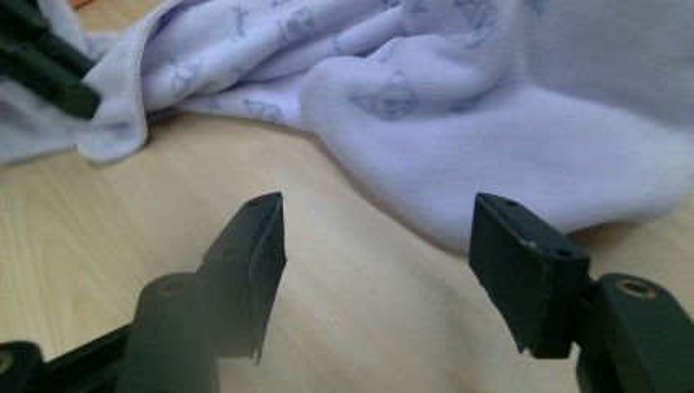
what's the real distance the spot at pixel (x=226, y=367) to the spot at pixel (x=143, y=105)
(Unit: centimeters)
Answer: 14.7
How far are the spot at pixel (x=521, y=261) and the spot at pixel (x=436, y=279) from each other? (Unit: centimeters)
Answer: 6.7
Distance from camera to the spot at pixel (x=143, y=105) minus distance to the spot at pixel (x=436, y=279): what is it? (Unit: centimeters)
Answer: 5.6
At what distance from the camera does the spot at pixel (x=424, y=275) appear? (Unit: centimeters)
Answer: 14.0
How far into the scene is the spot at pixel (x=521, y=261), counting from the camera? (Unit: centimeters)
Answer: 7.5
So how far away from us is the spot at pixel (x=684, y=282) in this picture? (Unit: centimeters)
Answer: 12.6
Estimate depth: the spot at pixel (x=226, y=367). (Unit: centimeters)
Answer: 13.3
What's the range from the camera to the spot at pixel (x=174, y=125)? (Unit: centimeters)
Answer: 20.9
